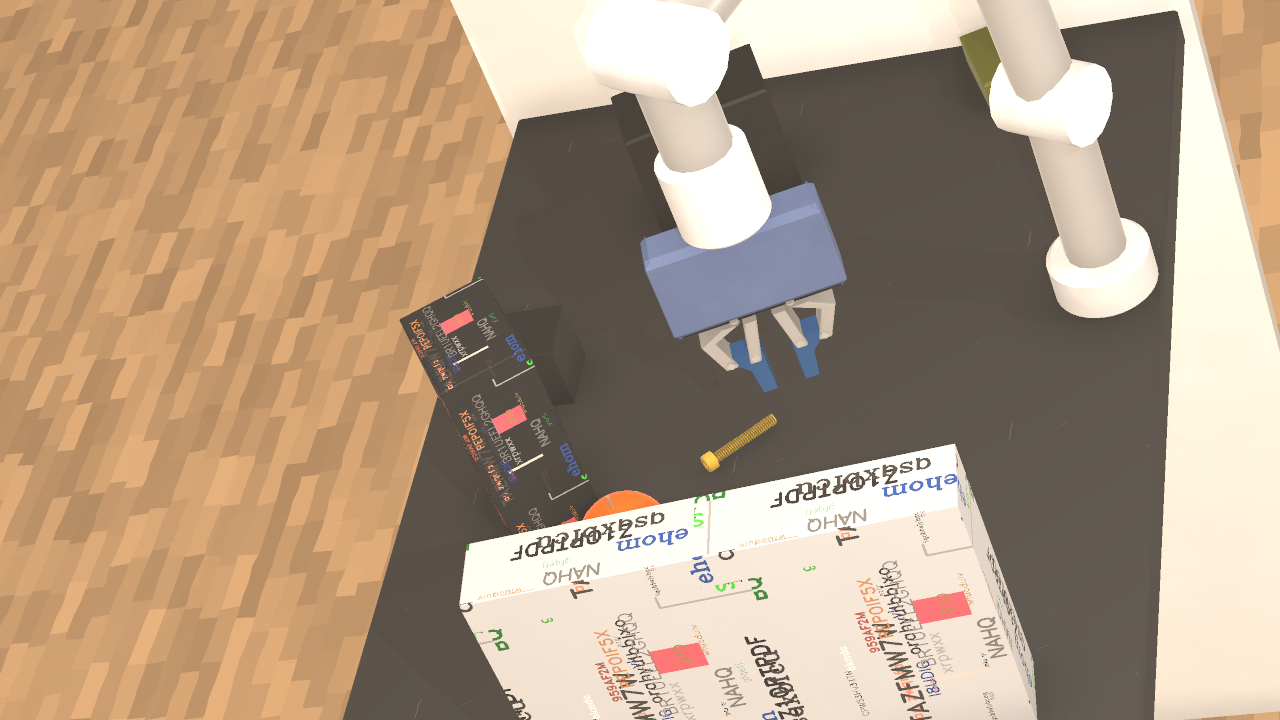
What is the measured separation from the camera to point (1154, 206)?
6.709 ft

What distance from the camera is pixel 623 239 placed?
7.258 feet

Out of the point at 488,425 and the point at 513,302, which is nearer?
the point at 488,425

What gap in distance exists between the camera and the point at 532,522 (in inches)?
77.39

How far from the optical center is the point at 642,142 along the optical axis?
2.143 m

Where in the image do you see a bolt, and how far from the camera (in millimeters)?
(735, 444), 1994 millimeters

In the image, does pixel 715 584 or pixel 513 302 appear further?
pixel 513 302

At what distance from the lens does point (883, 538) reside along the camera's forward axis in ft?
5.405

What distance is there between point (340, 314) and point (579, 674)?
6.349 ft

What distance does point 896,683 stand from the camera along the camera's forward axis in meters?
1.726

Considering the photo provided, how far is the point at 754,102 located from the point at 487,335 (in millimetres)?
335

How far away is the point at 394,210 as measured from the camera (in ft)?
12.300

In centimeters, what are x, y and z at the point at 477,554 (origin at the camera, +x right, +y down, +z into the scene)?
(-9.4, 11.2, 172.6)

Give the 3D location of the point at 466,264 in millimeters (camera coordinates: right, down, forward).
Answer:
(-210, -115, 3617)

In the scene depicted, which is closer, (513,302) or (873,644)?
(873,644)

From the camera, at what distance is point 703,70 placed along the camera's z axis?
63.21 inches

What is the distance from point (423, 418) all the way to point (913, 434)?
1.531 m

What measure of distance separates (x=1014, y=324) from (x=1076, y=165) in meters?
0.140
